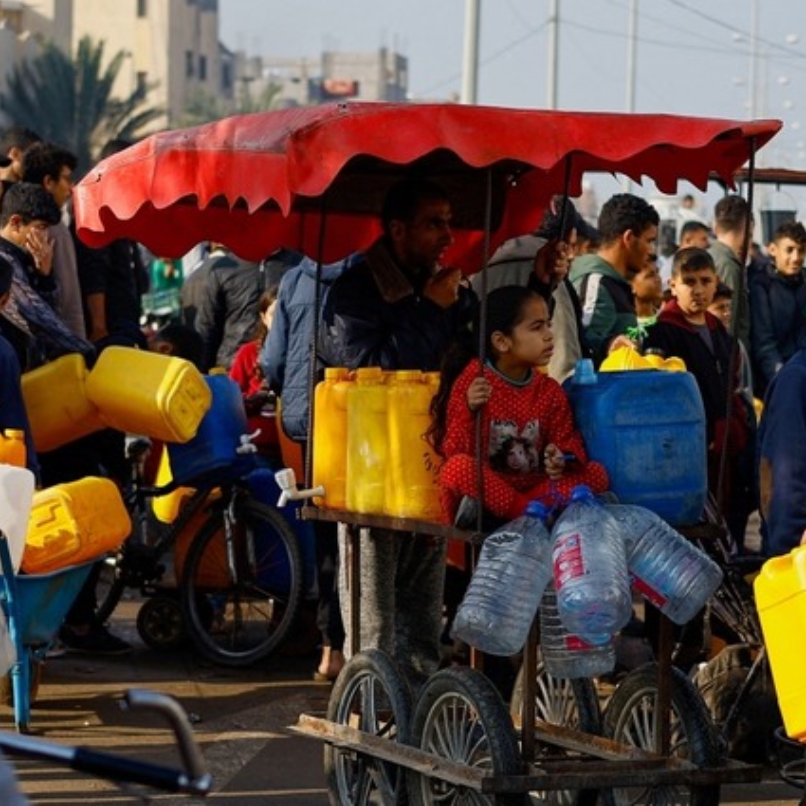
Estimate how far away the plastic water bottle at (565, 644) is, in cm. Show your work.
Endpoints: (539, 607), (613, 670)
Real size ≈ 28.6 cm
Size in the image = √((613 - 539)² + (670 - 607)²) = 97 px
Focal length ≈ 2350 px
Depth = focal length · real size / size in the image = 2350 · 28.6 / 97 = 692.9 cm
